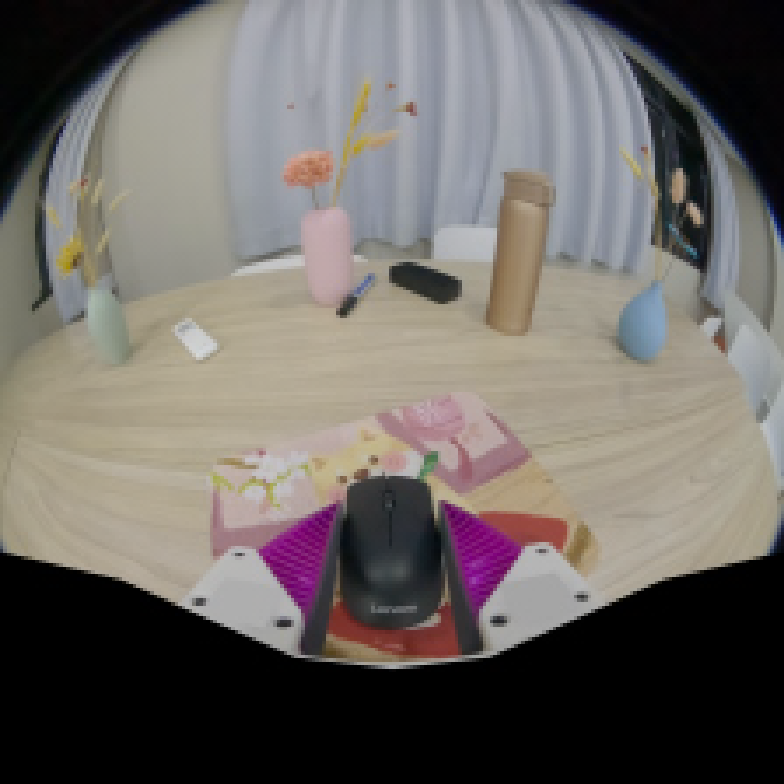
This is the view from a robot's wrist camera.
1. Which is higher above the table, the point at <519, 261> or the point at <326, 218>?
the point at <326, 218>
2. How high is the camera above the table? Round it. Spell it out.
twenty centimetres
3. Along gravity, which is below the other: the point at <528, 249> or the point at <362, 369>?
the point at <362, 369>
